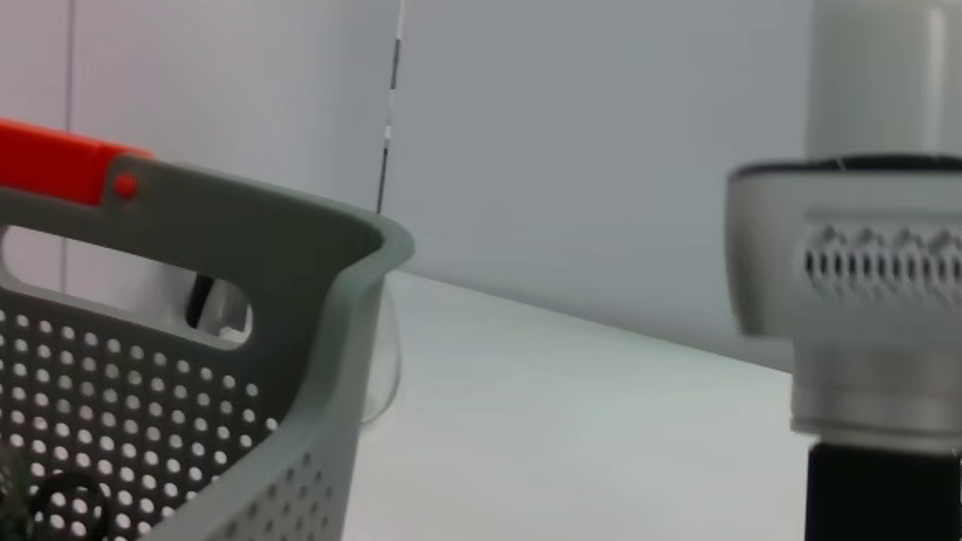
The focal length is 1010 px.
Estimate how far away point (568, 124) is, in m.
0.850
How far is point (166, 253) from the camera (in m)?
0.369
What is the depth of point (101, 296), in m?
0.580
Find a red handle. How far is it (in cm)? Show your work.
Location: (43, 161)
Endpoints: (61, 197), (74, 136)
Span in the image = sqrt((74 - 61)^2 + (197 - 136)^2) = 62 px
Real span ≈ 2.4 cm
Depth = focal length * real span / span in the image = 1010 * 2.4 / 62 = 39.1 cm
